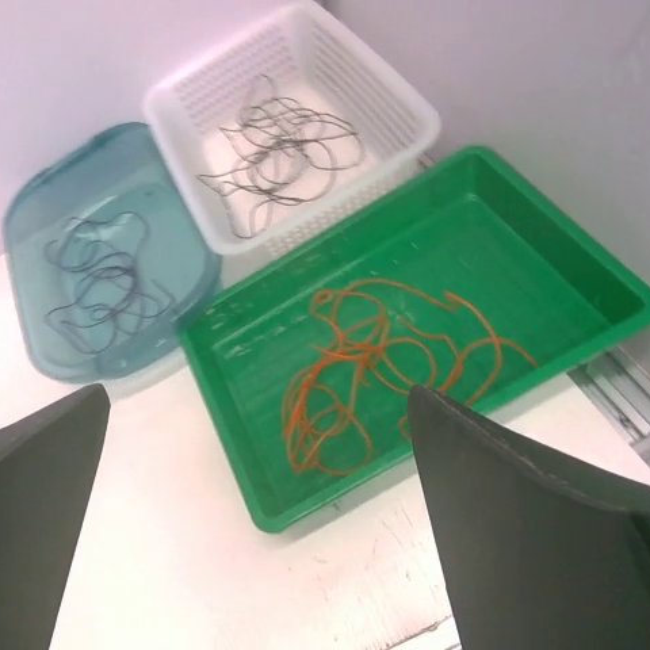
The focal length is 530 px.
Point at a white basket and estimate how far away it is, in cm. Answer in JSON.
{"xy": [299, 46], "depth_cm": 73.1}
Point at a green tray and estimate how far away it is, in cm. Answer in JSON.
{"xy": [467, 229], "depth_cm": 56.5}
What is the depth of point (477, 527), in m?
0.103
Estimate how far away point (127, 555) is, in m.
0.532
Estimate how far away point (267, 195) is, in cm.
67.7
